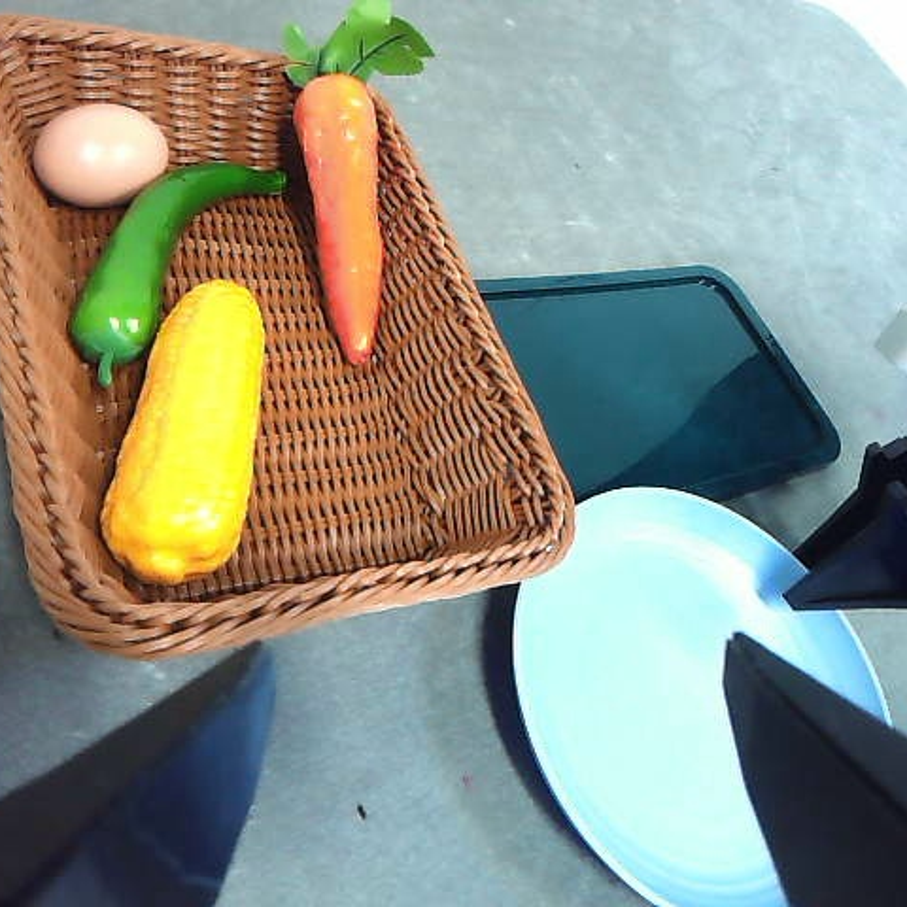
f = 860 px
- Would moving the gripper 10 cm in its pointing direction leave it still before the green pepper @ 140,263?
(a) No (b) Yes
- b
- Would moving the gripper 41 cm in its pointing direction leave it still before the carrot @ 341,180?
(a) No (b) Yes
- a
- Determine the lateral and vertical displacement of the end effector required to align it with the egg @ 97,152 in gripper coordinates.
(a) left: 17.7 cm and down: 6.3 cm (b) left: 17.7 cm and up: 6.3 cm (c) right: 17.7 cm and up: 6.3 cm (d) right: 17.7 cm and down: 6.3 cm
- b
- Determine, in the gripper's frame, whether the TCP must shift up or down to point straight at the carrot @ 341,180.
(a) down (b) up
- b
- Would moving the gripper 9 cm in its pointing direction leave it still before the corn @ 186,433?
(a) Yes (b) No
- a
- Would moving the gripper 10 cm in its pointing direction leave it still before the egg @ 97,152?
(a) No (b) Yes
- b
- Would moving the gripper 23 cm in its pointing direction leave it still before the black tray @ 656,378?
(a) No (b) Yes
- b
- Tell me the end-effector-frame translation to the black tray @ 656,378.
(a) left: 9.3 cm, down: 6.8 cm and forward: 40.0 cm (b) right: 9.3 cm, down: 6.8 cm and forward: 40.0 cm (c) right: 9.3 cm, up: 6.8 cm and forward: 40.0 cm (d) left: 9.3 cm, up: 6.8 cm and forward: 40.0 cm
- b
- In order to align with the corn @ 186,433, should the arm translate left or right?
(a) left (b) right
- a
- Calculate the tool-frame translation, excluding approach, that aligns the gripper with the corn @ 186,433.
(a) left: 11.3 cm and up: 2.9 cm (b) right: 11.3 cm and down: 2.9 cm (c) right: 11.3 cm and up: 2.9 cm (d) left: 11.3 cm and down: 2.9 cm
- d
